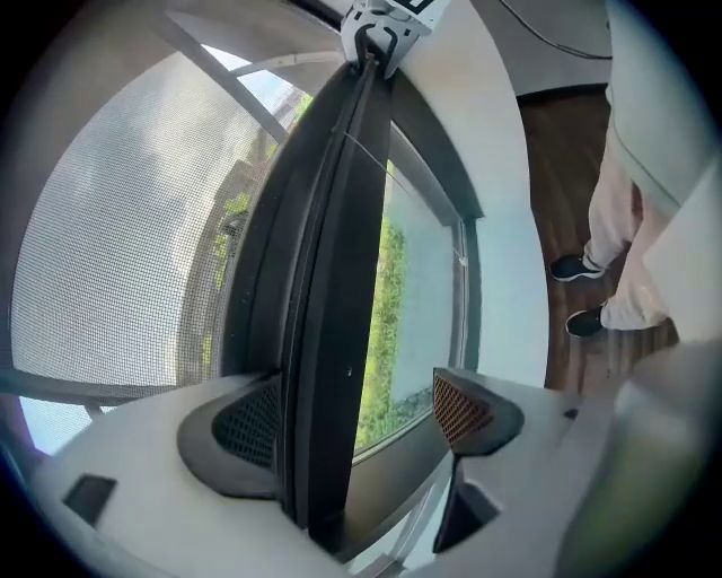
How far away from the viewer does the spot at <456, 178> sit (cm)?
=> 56.8 cm.
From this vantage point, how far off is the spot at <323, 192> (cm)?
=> 11.2 cm.
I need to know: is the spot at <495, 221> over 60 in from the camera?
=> No.
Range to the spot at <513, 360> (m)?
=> 0.545 m.
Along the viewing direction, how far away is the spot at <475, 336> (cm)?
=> 67.4 cm.
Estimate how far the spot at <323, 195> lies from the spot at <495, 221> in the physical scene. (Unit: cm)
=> 95.4 cm.
